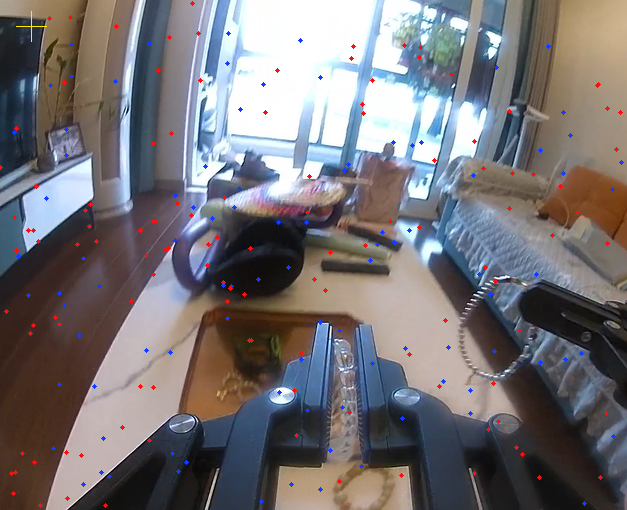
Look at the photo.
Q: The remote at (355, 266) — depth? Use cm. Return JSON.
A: {"result_cm": 68.2}
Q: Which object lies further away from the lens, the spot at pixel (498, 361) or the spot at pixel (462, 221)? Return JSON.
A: {"result": "spot at pixel (462, 221)"}
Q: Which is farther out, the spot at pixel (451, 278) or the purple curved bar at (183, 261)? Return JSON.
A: {"result": "spot at pixel (451, 278)"}
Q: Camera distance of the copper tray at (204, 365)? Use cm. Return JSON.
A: {"result_cm": 40.4}
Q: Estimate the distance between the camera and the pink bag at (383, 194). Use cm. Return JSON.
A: {"result_cm": 91.5}
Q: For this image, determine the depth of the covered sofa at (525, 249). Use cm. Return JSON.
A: {"result_cm": 104.8}
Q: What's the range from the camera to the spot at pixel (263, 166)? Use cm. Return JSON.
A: {"result_cm": 92.5}
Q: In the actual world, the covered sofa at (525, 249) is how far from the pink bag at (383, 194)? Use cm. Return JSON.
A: {"result_cm": 64.0}
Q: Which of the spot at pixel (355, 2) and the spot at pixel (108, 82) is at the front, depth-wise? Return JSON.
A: {"result": "spot at pixel (108, 82)"}
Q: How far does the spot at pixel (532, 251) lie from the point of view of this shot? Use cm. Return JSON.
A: {"result_cm": 101.0}
